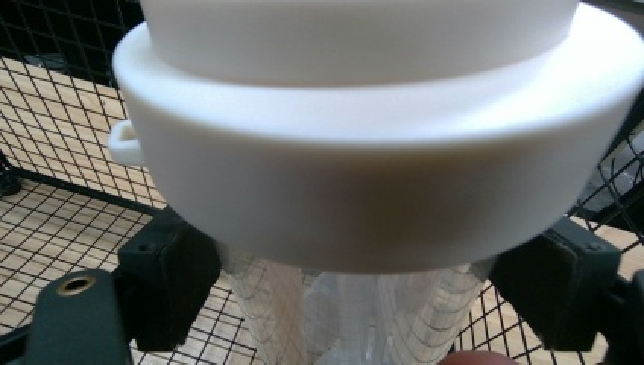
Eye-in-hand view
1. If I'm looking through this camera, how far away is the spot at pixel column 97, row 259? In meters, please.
0.200 meters
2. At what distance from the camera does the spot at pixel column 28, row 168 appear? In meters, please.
0.242 meters
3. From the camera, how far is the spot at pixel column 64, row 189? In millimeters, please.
231 millimeters
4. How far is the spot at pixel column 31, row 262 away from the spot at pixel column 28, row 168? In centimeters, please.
8.8 centimeters
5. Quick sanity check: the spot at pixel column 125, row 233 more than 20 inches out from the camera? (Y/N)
N
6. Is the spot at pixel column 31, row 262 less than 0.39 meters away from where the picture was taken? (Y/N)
Y
